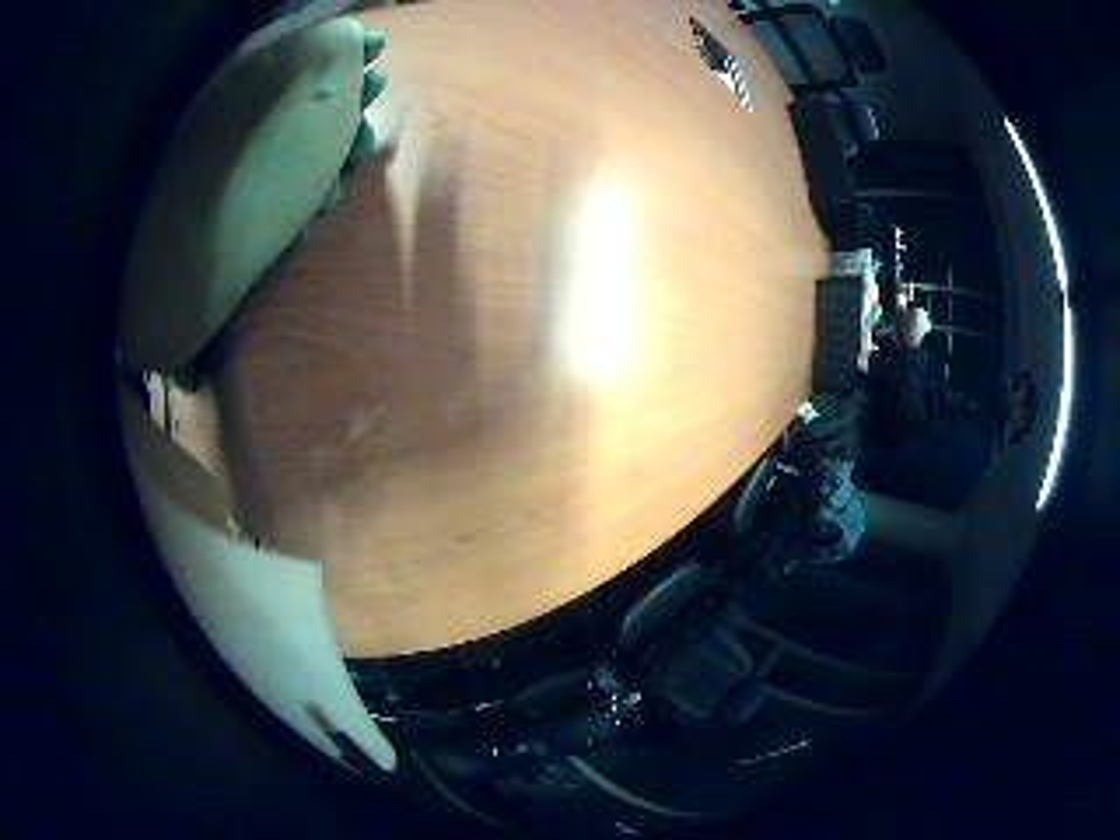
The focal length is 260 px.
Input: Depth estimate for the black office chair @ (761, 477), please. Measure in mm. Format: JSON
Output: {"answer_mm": 1260}
